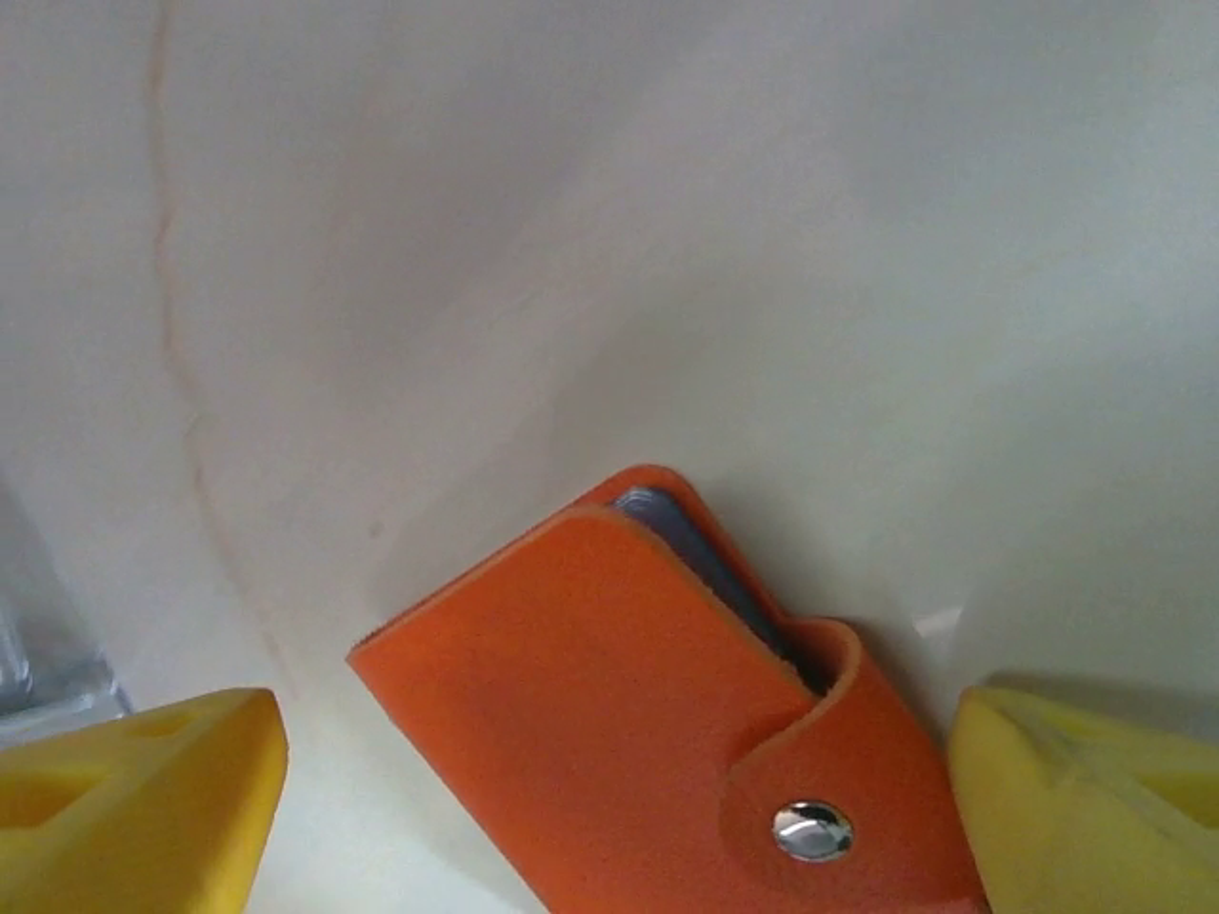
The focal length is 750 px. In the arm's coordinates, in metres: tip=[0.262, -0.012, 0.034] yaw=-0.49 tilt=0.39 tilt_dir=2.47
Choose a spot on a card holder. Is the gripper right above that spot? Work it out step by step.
Card holder: pixel (629, 707)
Where the gripper would land: (627, 705)
Gap right in the image ≈ 0.000 m
Gap up in the image ≈ 0.000 m
Image right, in the arm's axes = (cos(yaw), sin(yaw)) = (cos(-0.49), sin(-0.49)) = (0.882, -0.471)
Image up, in the arm's axes = (-sin(yaw), cos(yaw)) = (0.471, 0.882)
Move = gap right · image right + gap up · image up = 0.000 · (0.882, -0.471) + 0.000 · (0.471, 0.882) = (0.000, 0.000) m
Target = tip + move = (0.262, -0.012) + (0.000, 0.000) = (0.262, -0.012) m
Distance to move = √(0.000² + 0.000²) = 0.000 m
Lined up (within 0.02 m)? 0.000 < 0.02, so yes
